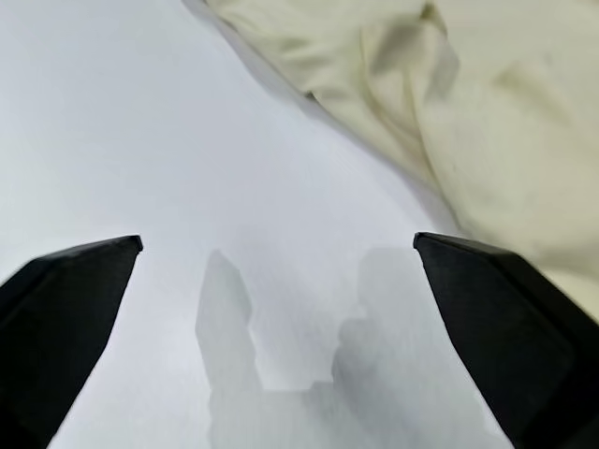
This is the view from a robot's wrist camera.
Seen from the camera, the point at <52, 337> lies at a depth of 6 centimeters.
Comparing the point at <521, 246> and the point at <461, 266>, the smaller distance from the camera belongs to the point at <461, 266>.
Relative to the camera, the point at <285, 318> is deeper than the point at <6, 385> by 8 centimeters.
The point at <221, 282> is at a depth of 14 centimeters.
